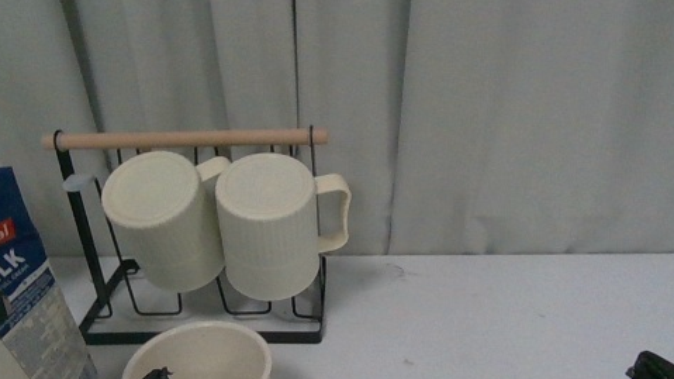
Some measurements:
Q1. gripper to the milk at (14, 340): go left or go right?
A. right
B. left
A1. B. left

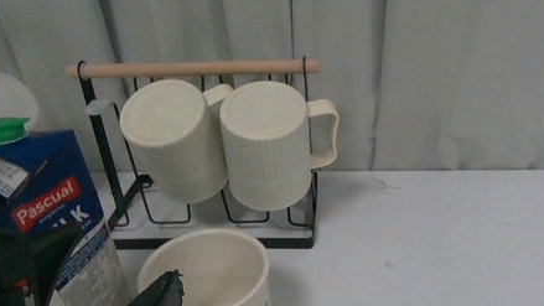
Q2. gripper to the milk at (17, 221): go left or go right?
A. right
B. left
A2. B. left

